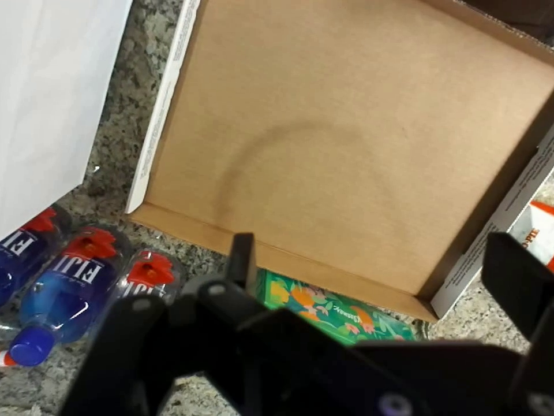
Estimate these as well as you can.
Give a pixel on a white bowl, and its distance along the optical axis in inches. I can't find the white bowl in this picture.
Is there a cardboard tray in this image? Yep
